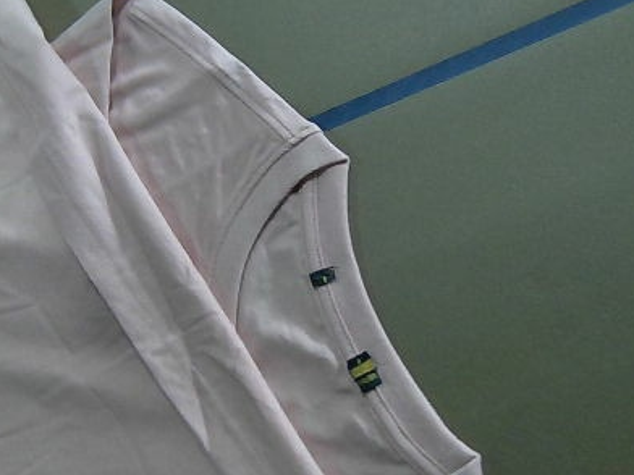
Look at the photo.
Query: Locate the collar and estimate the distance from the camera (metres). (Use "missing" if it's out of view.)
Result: (355, 290), 0.36m
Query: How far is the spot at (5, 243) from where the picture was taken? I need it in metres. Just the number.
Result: 0.42
